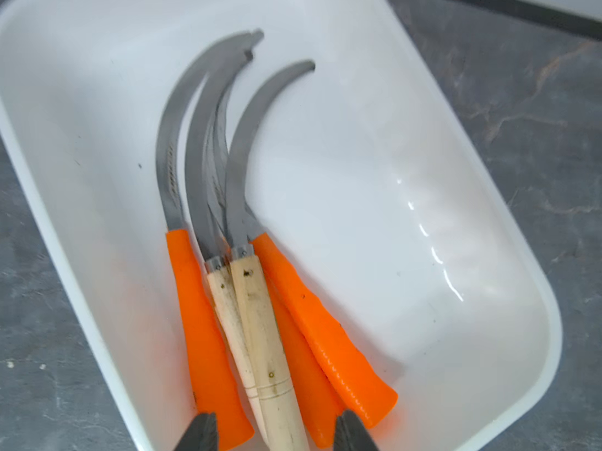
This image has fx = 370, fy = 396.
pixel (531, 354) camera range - 23 cm.
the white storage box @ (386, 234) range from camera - 30 cm.
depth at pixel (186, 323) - 26 cm.
